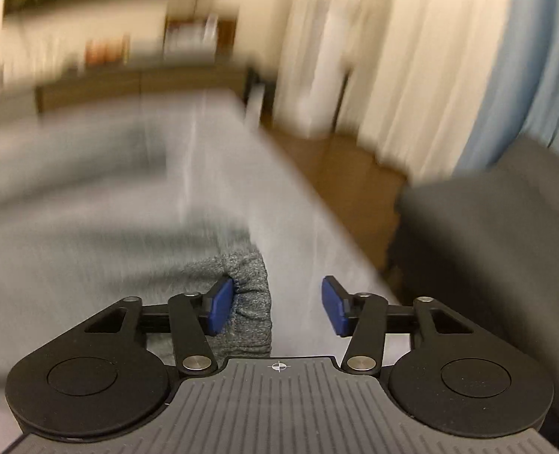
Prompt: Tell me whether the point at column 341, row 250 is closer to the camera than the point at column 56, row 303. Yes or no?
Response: No

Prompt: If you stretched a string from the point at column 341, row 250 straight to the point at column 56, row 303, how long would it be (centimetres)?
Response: The straight-line distance between the point at column 341, row 250 and the point at column 56, row 303 is 28.4 cm.

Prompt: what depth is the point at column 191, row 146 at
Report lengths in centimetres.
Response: Looking through the camera, the point at column 191, row 146 is about 41.6 cm away.

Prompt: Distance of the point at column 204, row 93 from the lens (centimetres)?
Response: Looking through the camera, the point at column 204, row 93 is about 121.7 cm away.

